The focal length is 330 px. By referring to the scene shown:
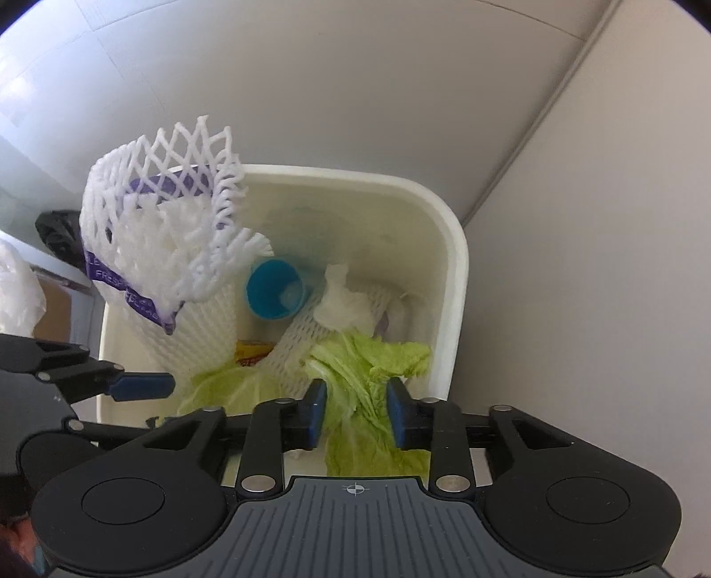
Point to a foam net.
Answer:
[169,249]

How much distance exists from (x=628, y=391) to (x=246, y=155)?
0.363 meters

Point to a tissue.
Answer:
[342,307]

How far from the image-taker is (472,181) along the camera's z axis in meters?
0.307

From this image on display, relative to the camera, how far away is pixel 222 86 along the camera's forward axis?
210 millimetres

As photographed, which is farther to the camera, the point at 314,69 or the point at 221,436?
the point at 314,69

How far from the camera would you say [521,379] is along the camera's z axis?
0.212 meters

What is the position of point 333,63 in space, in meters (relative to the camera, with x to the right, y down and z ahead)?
(-0.018, -0.171, 0.188)

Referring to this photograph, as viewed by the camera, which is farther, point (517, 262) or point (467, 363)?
point (467, 363)

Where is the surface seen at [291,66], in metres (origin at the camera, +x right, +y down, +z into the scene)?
(-0.049, -0.175, 0.192)

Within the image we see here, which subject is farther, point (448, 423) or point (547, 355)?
point (547, 355)

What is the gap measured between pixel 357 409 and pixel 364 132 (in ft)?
0.777

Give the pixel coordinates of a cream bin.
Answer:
(453, 267)

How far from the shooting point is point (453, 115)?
8.90 inches

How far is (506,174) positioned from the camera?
265mm

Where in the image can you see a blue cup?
(277, 289)

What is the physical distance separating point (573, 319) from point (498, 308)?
10.8cm

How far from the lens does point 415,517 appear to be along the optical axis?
4.8 centimetres

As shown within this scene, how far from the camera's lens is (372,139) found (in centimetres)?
27.1

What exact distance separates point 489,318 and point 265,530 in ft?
0.907

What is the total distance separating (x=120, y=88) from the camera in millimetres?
190
